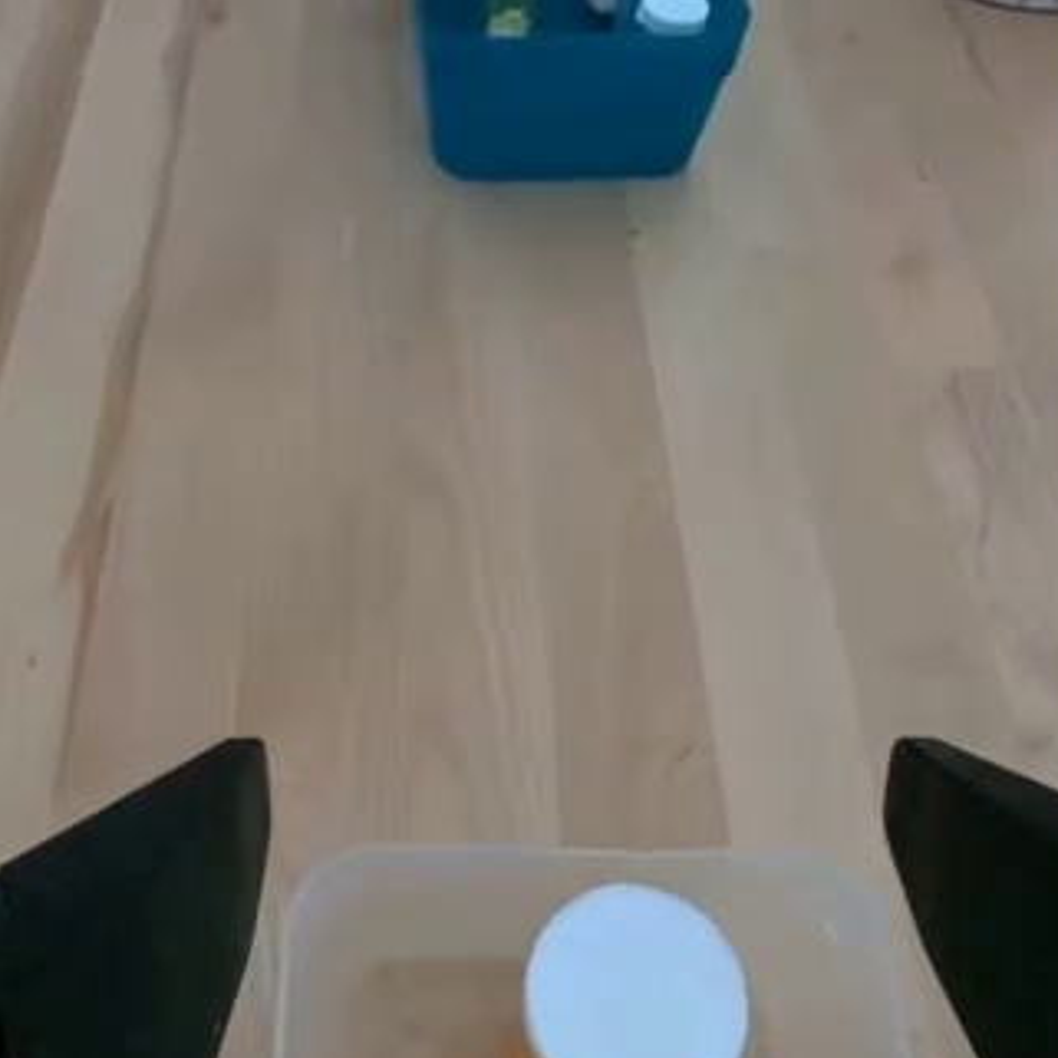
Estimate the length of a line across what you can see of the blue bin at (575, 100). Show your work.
True size ~ 11.2 cm
Edge pixels: (426, 88), (716, 88)
Size in the image = 716 - 426 = 290 px
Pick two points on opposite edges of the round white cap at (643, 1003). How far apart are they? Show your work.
True size ~ 4.4 cm
Edge pixels: (525, 1003), (746, 1003)
Size in the image = 746 - 525 = 221 px
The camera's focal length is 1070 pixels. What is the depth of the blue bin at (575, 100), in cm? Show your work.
Distance from the camera = focal length * true size / size in the image = 1070 * 11.2 / 290 = 41.3 cm
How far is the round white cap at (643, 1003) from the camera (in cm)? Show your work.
Distance from the camera = focal length * true size / size in the image = 1070 * 4.4 / 221 = 21.3 cm
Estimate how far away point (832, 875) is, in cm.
29.3
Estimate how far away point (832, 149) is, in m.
0.47
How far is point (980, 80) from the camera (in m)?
0.50
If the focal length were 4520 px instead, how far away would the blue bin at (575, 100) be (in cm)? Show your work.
Distance from the camera = focal length * true size / size in the image = 4520 * 11.2 / 290 = 174.6 cm
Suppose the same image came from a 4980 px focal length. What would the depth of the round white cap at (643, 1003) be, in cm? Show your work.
Distance from the camera = focal length * true size / size in the image = 4980 * 4.4 / 221 = 99.1 cm
